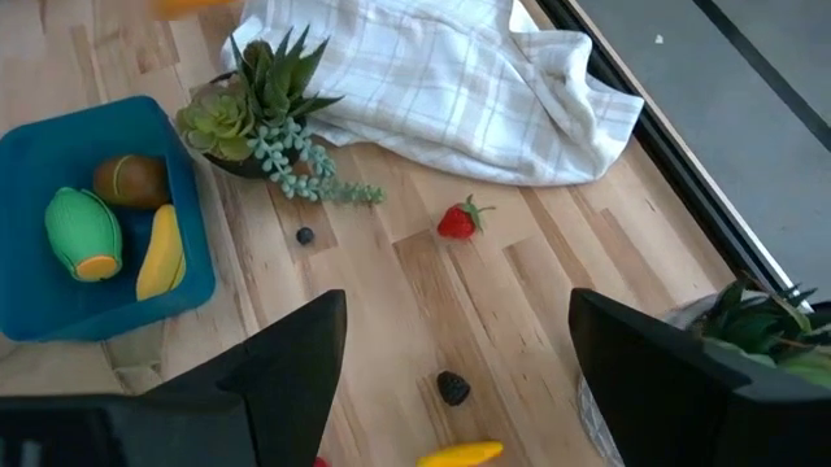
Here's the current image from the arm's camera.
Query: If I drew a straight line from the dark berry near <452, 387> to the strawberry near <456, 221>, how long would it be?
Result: 13.8 cm
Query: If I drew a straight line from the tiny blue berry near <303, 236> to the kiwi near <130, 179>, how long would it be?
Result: 14.9 cm
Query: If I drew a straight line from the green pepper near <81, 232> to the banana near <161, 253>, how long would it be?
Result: 6.4 cm
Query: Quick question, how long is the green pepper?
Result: 8.7 cm
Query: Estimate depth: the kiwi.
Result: 35.0 cm
